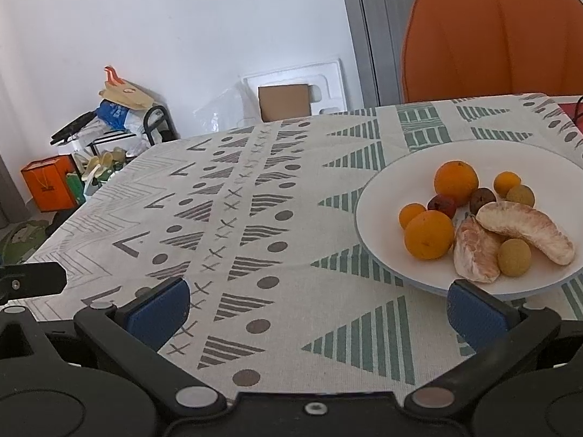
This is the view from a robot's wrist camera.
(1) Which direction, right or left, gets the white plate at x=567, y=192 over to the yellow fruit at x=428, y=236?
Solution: left
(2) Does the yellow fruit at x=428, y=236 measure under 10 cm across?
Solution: Yes.
